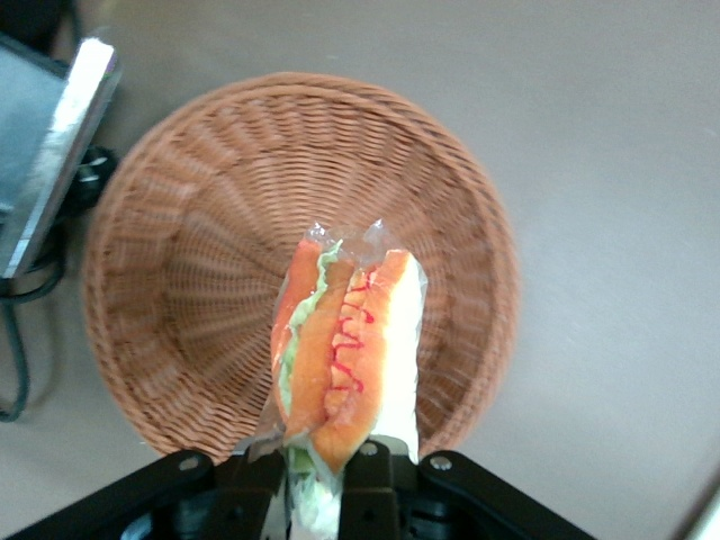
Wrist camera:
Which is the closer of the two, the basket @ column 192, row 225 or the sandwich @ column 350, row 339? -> sandwich
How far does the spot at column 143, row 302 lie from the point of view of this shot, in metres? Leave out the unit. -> 0.318
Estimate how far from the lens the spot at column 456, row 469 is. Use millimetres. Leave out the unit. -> 106
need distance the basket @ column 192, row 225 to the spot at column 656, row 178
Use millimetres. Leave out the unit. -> 363
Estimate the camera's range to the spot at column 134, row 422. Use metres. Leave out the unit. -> 0.298
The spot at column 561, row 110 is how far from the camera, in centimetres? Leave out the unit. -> 33.7
